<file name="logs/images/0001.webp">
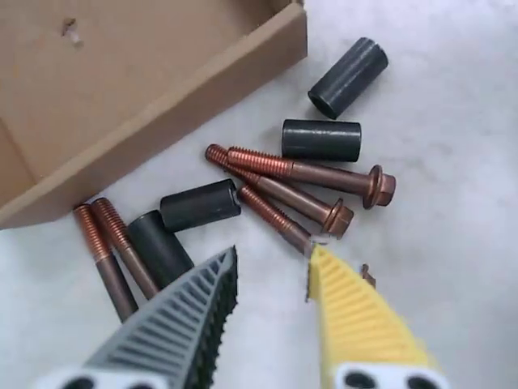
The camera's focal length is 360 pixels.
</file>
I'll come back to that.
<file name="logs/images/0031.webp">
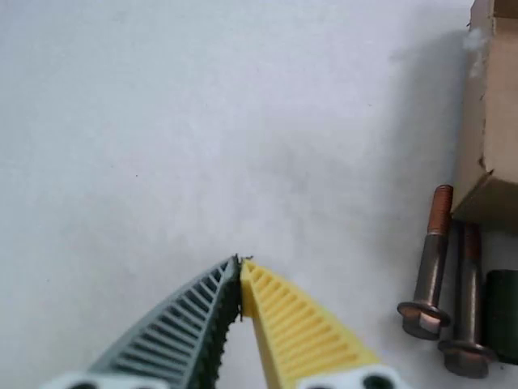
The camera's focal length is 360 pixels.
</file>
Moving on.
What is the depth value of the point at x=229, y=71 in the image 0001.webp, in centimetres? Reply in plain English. The distance between the lens and the point at x=229, y=71 in the image 0001.webp is 14.7 cm.
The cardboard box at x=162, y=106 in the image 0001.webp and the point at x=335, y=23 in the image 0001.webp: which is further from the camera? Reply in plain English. For the cardboard box at x=162, y=106 in the image 0001.webp versus the point at x=335, y=23 in the image 0001.webp, the deeper object is the point at x=335, y=23 in the image 0001.webp.
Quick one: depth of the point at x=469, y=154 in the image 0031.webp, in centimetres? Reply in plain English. The range from the camera to the point at x=469, y=154 in the image 0031.webp is 15.9 cm.
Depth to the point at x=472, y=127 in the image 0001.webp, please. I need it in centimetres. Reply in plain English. Measured from the camera, the point at x=472, y=127 in the image 0001.webp is 17.3 cm away.
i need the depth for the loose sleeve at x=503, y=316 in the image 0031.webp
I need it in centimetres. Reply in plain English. The camera sees the loose sleeve at x=503, y=316 in the image 0031.webp at a depth of 14.1 cm.
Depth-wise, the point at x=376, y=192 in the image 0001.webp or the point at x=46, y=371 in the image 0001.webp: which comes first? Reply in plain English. The point at x=376, y=192 in the image 0001.webp and the point at x=46, y=371 in the image 0001.webp differ in depth, and the closer of them is the point at x=376, y=192 in the image 0001.webp.
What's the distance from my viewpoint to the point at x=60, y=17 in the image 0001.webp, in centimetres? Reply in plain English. As far as I can tell, the point at x=60, y=17 in the image 0001.webp is 19.0 cm from the camera.
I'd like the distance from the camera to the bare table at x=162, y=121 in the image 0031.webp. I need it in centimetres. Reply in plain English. The depth of the bare table at x=162, y=121 in the image 0031.webp is 23.5 cm.
